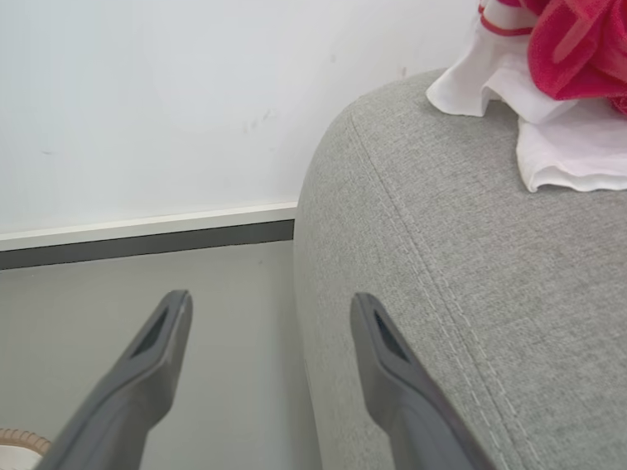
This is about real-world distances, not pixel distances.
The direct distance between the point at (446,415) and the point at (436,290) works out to 98 mm.
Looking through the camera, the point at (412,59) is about 538 mm away.
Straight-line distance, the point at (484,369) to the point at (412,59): 485 mm.
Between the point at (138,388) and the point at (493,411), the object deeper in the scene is the point at (493,411).
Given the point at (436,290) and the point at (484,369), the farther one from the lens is the point at (436,290).
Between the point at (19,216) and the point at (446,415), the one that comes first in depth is the point at (446,415).
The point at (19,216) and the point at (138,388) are 653 mm apart.
